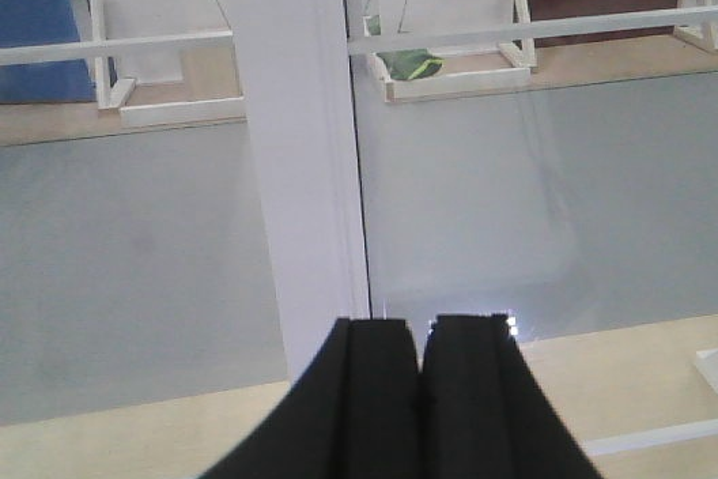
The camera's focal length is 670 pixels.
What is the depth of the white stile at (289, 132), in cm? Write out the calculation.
Actual size ~ 7.6 cm
Endpoints: (251, 137), (354, 126)
Apparent size = sqrt((354 - 251)**2 + (137 - 126)**2) = 104 px
Distance = focal length * actual size / apparent size = 670 * 7.6 / 104 = 49.0 cm
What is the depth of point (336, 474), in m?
0.077
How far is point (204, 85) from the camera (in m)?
0.496
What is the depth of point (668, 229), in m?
0.645
